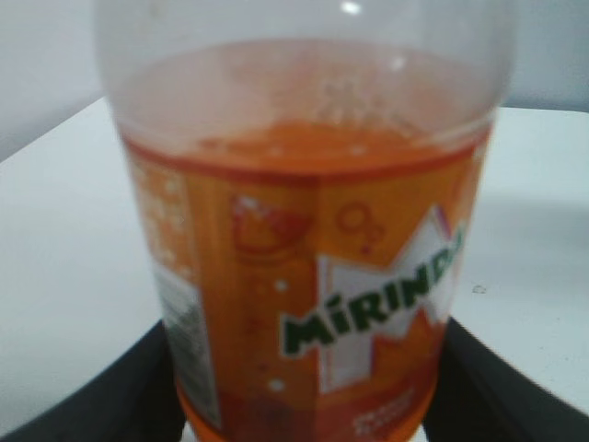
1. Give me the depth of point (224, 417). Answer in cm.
Its depth is about 8.2 centimeters.
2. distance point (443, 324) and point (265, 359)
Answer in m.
Straight line: 0.049 meters.
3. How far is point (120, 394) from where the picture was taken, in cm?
Maybe 8.0 centimeters.
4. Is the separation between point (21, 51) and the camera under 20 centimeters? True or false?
False.
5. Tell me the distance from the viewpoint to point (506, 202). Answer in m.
Roughly 0.354 meters from the viewpoint.
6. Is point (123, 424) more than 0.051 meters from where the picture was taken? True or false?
True.
